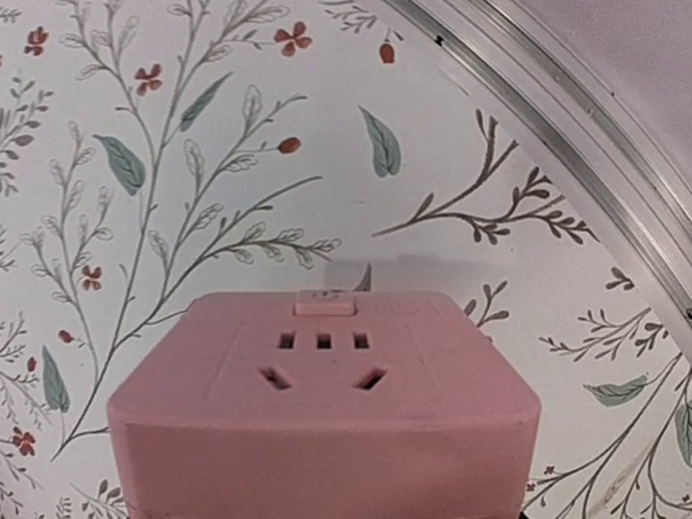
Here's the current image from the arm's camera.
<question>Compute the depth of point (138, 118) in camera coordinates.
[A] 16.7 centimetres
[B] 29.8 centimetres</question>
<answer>A</answer>
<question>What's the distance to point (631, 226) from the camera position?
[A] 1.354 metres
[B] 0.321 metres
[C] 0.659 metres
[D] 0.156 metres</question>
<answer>D</answer>
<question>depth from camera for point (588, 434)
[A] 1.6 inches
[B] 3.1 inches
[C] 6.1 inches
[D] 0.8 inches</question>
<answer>C</answer>
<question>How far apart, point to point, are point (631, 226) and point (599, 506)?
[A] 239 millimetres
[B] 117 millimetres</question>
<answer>B</answer>
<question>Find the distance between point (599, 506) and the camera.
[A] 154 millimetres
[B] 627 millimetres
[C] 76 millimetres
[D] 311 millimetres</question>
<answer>A</answer>
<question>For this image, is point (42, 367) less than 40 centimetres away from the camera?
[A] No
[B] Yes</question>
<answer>B</answer>
